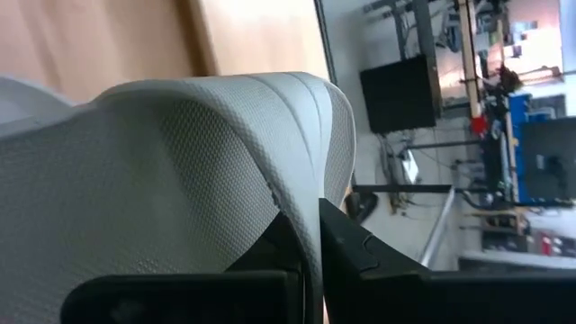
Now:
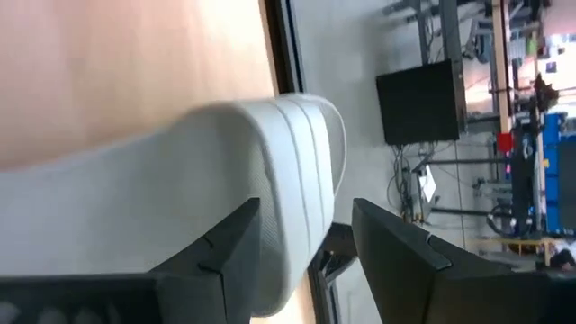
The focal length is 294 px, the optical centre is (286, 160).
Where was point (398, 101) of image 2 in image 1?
[380, 93]
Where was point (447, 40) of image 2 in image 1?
[421, 36]
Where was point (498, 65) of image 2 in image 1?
[466, 57]
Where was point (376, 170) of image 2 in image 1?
[364, 157]
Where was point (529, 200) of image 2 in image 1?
[498, 177]
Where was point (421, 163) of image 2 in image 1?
[404, 148]
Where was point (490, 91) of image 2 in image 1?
[460, 80]
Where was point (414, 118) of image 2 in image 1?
[396, 108]
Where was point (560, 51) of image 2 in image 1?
[523, 37]
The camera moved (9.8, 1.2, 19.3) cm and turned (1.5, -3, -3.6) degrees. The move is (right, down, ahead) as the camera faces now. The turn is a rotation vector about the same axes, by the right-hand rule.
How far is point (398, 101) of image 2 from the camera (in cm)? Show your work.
In image 1: (380, 93)
Lens distortion: small
Without the rotation = (380, 93) rotated by (-1.5, 3, 3.6) degrees = (401, 106)
Parallax in y = 106 − 101 = 5 px, too small to triangulate
Estimated depth ≈ 241.1 cm
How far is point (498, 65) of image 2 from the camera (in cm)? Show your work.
In image 1: (466, 57)
Lens distortion: small
Without the rotation = (466, 57) rotated by (-1.5, 3, 3.6) degrees = (492, 74)
Parallax in y = 74 − 65 = 9 px, too small to triangulate
Estimated depth ≈ 215.8 cm
